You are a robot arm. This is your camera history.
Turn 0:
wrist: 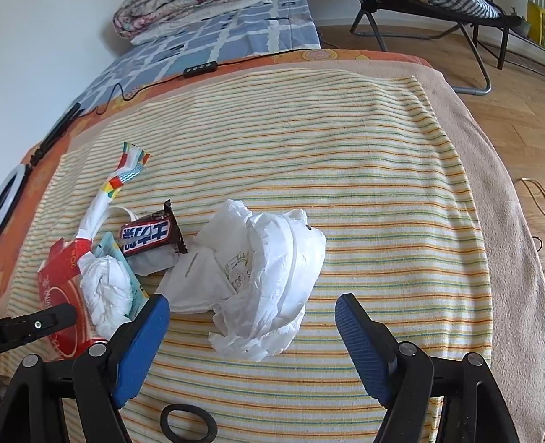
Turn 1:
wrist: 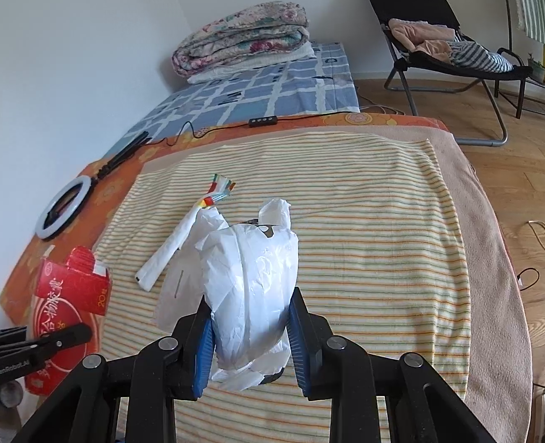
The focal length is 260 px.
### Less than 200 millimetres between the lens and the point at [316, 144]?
no

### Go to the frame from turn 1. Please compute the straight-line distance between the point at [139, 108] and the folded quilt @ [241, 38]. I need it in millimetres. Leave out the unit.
616

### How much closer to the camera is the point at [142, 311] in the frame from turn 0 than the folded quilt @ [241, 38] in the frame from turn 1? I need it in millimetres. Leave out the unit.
936

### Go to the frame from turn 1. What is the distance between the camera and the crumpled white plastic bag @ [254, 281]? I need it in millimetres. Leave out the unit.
96

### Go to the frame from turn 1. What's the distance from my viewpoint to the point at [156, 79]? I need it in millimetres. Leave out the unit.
1170

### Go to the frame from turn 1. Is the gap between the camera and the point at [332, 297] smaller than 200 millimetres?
no

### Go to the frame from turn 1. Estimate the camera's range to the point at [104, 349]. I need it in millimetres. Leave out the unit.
257

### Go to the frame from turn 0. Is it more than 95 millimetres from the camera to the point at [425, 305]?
yes

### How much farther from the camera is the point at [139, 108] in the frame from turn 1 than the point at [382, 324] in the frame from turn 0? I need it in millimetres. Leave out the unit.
1002

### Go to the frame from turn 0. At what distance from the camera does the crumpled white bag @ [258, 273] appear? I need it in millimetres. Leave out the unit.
112

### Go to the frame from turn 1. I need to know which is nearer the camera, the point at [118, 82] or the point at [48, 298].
point at [48, 298]

